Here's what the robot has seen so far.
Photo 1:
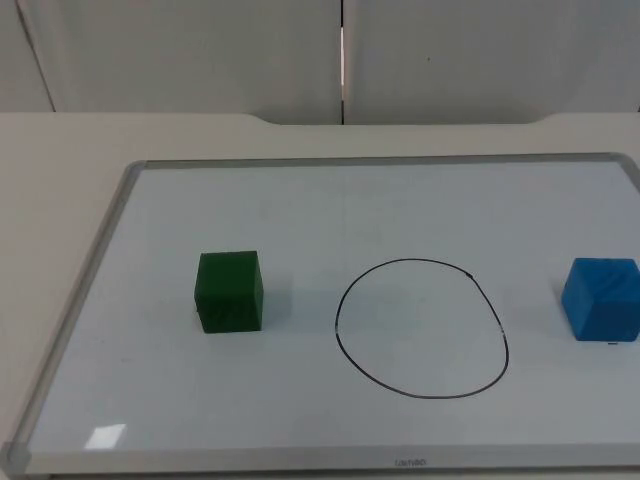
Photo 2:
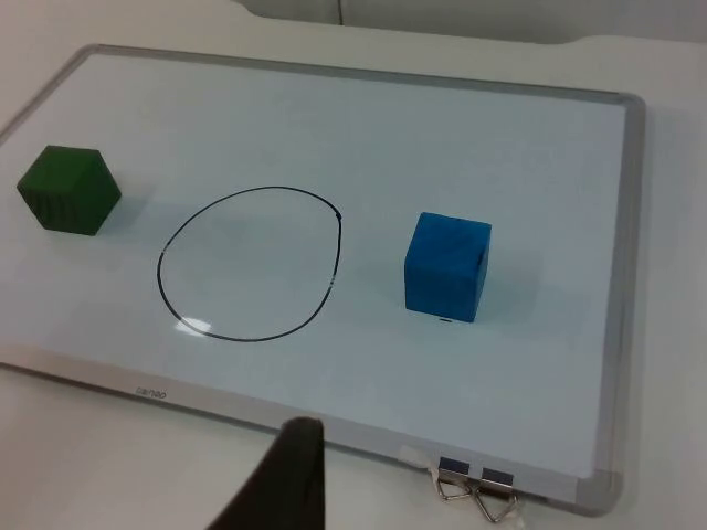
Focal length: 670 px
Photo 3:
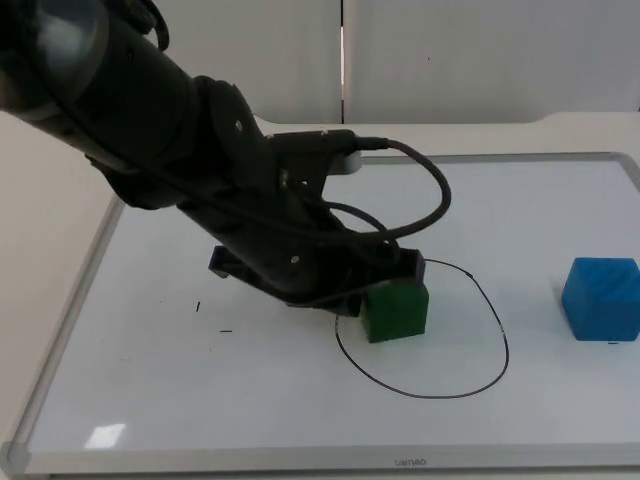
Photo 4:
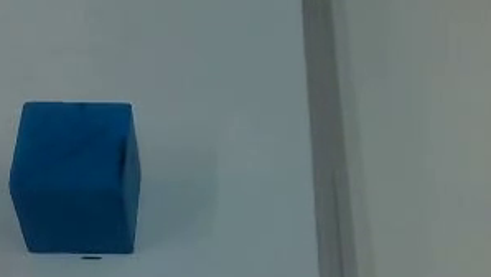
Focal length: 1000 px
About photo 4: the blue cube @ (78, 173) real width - 2.3 inches.
